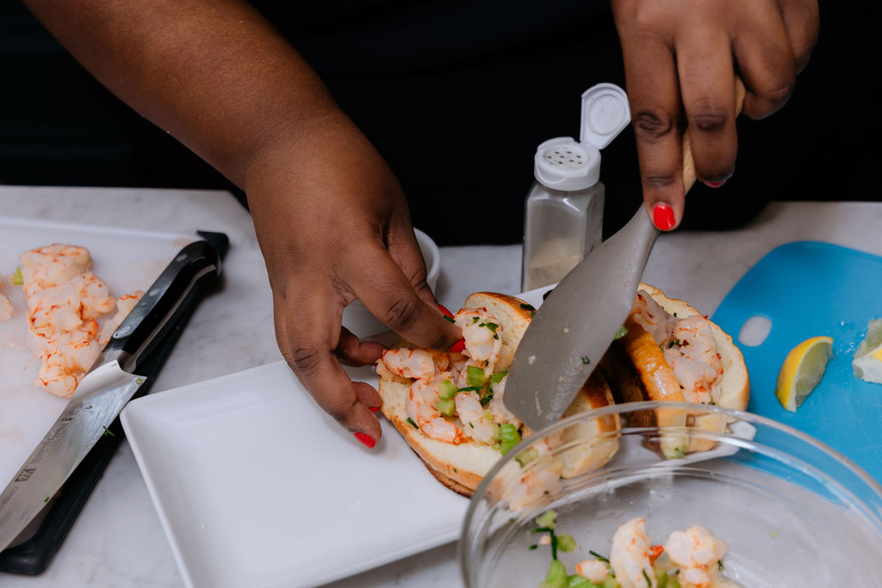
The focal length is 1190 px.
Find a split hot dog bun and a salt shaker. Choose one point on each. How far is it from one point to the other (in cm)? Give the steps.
Split hot dog bun: at (461, 431), depth ≈ 67.3 cm
Salt shaker: at (570, 189), depth ≈ 72.3 cm
Offset across the image ≈ 15.7 cm
Depth offset = 72.3 − 67.3 = 5.0 cm
Distance = √(offset across the image² + depth offset²) = √(15.7² + 5.0²) = 16.5 cm
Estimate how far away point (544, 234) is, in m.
0.771
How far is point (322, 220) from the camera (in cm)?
67.3
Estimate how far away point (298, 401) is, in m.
0.721
